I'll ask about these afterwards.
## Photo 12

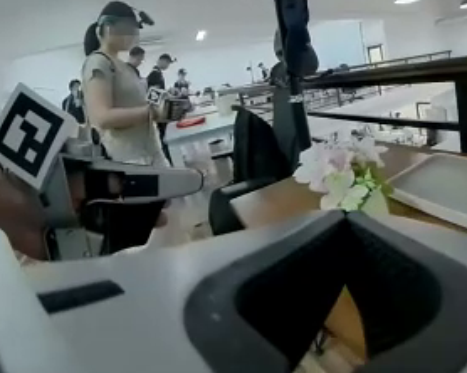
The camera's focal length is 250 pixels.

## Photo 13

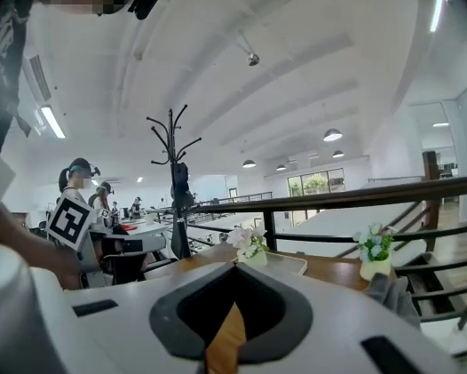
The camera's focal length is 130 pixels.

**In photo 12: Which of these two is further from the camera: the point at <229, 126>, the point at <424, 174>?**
point at <229, 126>

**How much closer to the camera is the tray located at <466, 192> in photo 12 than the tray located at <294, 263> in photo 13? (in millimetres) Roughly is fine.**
97

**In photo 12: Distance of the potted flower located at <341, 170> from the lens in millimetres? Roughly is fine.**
378

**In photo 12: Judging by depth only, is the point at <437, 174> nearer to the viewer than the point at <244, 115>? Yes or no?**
yes

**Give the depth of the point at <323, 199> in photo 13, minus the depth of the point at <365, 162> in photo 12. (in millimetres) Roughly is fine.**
167

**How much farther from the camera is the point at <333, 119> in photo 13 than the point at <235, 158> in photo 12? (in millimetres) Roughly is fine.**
2142

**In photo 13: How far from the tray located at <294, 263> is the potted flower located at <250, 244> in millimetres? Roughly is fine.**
213

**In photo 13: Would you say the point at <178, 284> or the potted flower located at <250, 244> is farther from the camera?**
potted flower located at <250, 244>

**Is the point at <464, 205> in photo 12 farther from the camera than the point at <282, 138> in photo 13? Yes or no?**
no

